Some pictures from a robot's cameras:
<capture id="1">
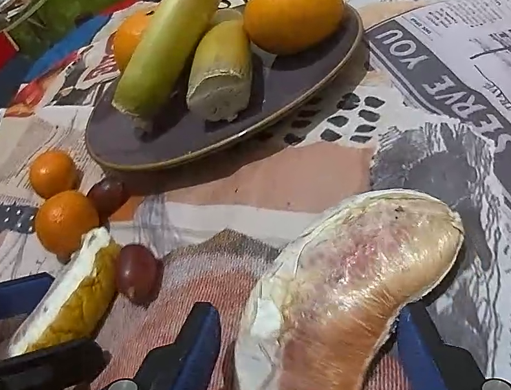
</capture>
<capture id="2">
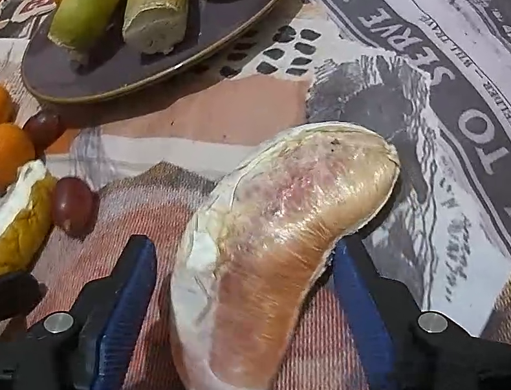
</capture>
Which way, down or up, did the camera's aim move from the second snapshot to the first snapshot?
Up.
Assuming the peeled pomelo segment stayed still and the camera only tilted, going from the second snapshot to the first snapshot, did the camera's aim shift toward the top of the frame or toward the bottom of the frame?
Toward the top of the frame.
